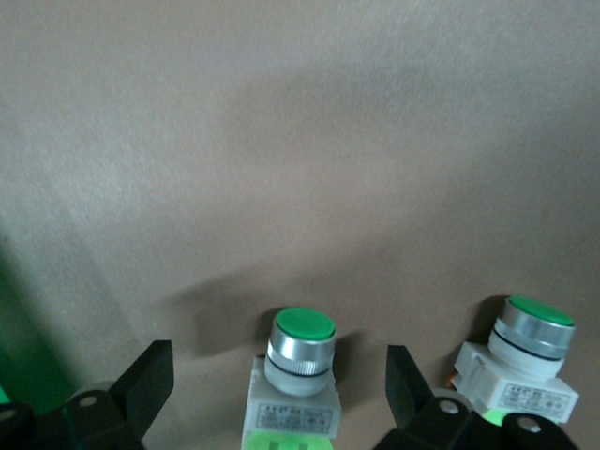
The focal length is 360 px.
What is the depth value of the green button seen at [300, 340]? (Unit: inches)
approx. 5.4 inches

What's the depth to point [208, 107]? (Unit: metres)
approx. 0.139 metres

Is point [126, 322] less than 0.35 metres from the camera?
yes

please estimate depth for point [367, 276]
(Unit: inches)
approx. 6.3 inches

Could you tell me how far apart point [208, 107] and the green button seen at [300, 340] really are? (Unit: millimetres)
approx. 96 millimetres

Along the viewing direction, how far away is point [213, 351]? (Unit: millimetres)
approx. 164 millimetres

